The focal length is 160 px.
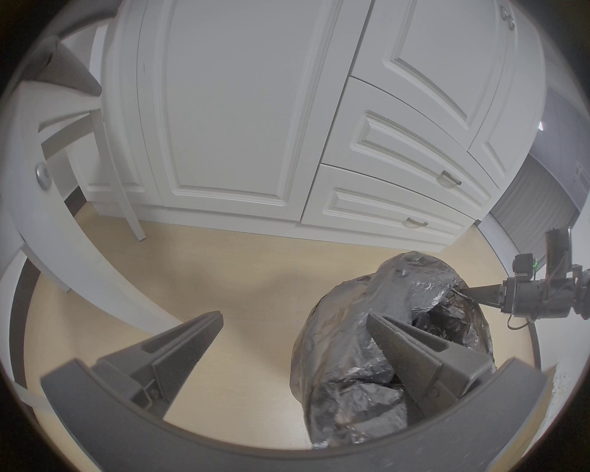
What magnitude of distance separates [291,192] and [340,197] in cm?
12.8

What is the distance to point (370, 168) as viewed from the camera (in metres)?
0.333

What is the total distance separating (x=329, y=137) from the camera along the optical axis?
11.08 inches

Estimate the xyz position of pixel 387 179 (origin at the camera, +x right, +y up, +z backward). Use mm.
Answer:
(237, 143, -353)

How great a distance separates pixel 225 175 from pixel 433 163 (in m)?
0.522

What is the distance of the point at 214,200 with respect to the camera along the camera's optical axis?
0.380m

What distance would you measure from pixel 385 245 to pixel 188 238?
2.287 feet

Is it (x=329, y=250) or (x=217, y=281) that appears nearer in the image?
(x=217, y=281)

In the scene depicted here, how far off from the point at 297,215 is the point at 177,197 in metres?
0.332

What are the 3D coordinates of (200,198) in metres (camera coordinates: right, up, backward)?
(-0.241, 0.098, -0.371)

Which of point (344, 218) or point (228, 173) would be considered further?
point (344, 218)

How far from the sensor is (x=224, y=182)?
34.7 cm

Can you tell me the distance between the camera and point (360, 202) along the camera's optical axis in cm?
40.6

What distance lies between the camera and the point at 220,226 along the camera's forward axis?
460mm

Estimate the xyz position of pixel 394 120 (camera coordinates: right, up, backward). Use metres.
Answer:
(0.206, 0.236, -0.246)

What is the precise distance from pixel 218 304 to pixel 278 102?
43.6cm

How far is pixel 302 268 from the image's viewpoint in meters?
0.452

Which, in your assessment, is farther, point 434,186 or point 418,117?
point 434,186

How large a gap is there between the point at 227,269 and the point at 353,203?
37.7 cm

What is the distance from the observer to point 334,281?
0.445 metres

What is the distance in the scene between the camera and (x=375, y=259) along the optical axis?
53.8 cm
